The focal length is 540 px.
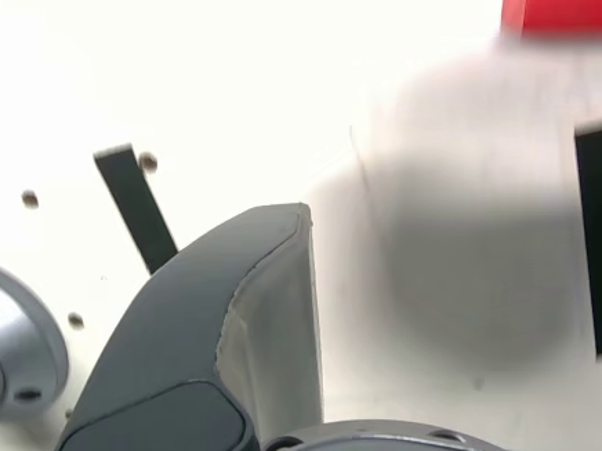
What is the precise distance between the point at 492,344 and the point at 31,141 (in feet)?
0.738

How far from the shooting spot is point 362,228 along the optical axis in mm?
230

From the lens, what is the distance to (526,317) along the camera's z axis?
0.765 feet

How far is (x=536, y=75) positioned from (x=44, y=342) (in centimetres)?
25.6

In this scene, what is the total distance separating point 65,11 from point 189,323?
180mm

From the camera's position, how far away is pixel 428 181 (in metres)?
0.217

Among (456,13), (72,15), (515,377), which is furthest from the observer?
(515,377)

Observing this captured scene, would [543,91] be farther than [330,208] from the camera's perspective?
No

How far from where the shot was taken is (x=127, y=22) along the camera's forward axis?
0.212 meters

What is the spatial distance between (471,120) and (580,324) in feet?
0.340

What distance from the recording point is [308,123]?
0.708 ft

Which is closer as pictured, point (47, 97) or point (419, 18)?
point (419, 18)

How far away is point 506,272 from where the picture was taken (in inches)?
8.92

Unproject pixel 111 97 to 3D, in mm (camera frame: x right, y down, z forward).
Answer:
(-78, -53, 225)

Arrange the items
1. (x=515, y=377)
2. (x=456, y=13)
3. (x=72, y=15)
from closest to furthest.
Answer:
(x=456, y=13)
(x=72, y=15)
(x=515, y=377)

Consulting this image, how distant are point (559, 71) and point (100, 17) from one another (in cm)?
17.3

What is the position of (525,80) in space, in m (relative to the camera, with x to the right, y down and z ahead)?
(0.081, -0.052, 0.197)

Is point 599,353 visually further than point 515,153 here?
Yes

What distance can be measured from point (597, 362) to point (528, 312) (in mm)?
41

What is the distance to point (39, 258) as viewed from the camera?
26.3 cm

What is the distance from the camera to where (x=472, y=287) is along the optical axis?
0.232 m

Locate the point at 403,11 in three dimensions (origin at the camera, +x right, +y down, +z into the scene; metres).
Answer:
(0.036, -0.076, 0.195)

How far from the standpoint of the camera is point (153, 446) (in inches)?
2.56
